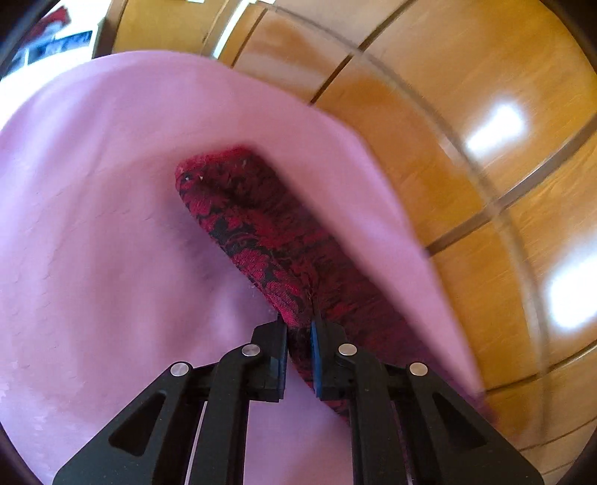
Operator: Give the depth of the spot at (349, 75) relative to the camera. Use cm. Digits only.
Robot: 33.7
Operator: the camera and the spot at (324, 160) less than 50 centimeters apart? Answer yes or no.
Robot: Yes.
Operator: Tell me the distance from the viewpoint to the spot at (137, 227). Use cm. Digits only.
Robot: 11.5
Operator: Let me know the depth of the spot at (381, 137). Use cm. Digits only.
Robot: 35.0
